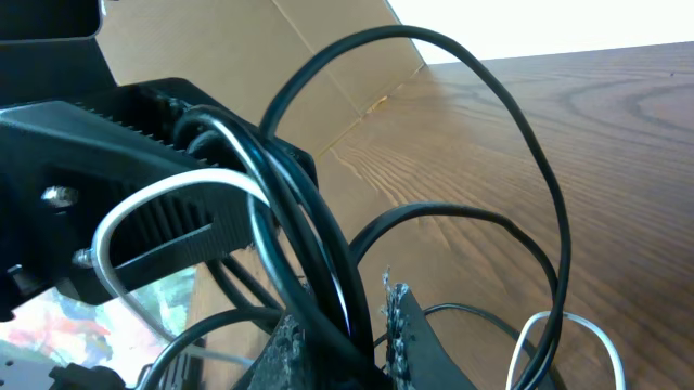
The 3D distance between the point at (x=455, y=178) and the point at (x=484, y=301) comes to 19.9 cm.
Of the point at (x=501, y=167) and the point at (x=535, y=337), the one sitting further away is the point at (x=501, y=167).
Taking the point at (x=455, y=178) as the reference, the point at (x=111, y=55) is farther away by 27.4 cm.
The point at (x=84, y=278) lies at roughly 11.1 cm from the camera.
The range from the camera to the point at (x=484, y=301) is 31.0 cm.
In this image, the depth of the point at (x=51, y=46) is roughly 12.2 cm.
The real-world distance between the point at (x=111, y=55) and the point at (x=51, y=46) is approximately 77.6 cm.
